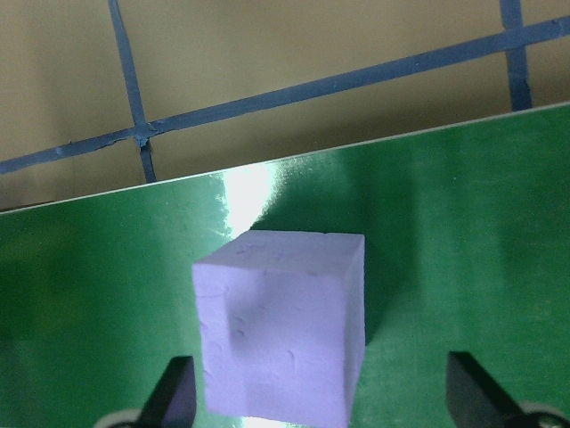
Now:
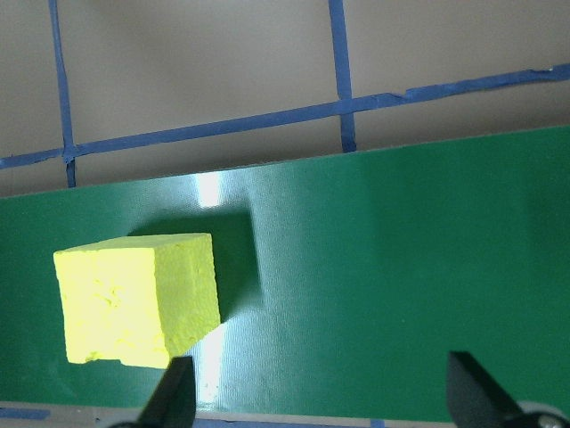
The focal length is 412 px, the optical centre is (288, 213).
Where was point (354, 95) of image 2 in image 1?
[525, 22]
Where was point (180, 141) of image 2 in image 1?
[285, 105]
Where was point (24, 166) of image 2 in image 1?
[87, 154]
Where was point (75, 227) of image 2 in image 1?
[187, 227]
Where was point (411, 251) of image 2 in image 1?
out of view
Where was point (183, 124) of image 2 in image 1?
[288, 83]
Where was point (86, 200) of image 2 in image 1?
[200, 191]
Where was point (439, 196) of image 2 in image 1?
out of view
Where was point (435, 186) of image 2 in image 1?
out of view
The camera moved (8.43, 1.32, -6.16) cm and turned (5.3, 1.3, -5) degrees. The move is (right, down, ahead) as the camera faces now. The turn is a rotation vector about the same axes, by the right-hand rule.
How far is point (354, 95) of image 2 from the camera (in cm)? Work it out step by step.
In image 1: (525, 22)
Lens distortion: small
With the camera's turn undone = (525, 22) rotated by (-5.3, -1.3, 5) degrees = (518, 88)
Parallax in x = 518 - 354 = 164 px
Pixels from centre = 518 - 288 = 230 px
Depth = (focal length · move right - pixels from centre · move ahead) / parallax = (412 · 8.43 - 230 · (-6.16)) / 164 = (3473.16 - (-1416.8)) / 164 = 4889.96 / 164 = 29.8 cm
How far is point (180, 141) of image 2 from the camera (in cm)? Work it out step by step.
In image 1: (285, 105)
Lens distortion: small
With the camera's turn undone = (285, 105) rotated by (-5.3, -1.3, 5) degrees = (283, 145)
Parallax in x = 283 - 180 = 103 px
Pixels from centre = 283 - 288 = -5 px
Depth = (focal length · move right - pixels from centre · move ahead) / parallax = (412 · 8.43 - (-5) · (-6.16)) / 103 = (3473.16 - 30.8) / 103 = 3442.36 / 103 = 33.4 cm
